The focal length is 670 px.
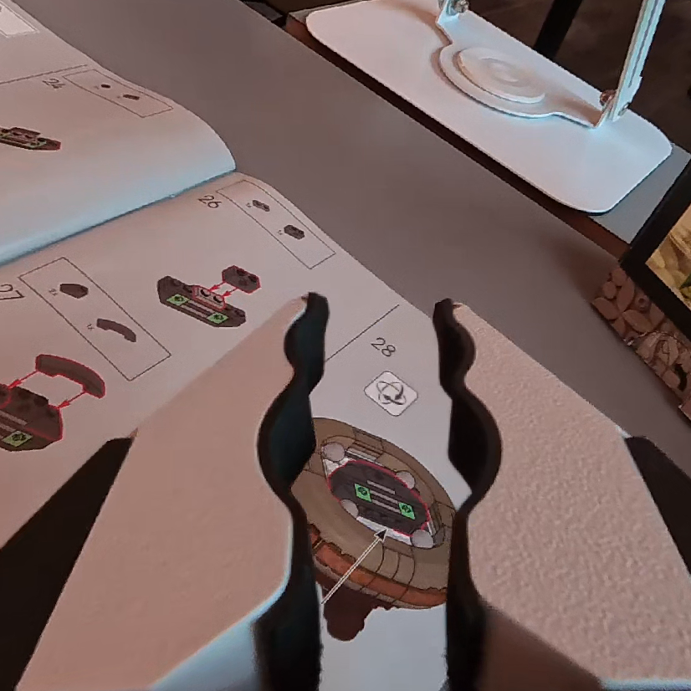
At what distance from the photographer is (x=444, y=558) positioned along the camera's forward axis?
0.206 meters

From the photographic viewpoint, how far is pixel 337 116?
36.6 cm

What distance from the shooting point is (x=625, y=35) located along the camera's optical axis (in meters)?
2.893

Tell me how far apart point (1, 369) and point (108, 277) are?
1.99 inches

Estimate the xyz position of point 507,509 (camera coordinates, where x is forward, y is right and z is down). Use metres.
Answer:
(0.081, 0.020, 0.020)

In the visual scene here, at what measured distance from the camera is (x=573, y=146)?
410 mm

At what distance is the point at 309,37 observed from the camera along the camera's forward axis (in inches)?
16.75

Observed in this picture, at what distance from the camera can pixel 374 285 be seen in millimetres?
282

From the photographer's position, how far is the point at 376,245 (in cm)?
30.1

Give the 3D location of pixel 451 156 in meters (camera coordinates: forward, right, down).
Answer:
(0.371, 0.060, -0.105)

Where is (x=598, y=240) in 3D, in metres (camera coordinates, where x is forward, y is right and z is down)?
(0.354, 0.137, -0.057)

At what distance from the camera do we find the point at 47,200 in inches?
9.93

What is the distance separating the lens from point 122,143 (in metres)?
0.281
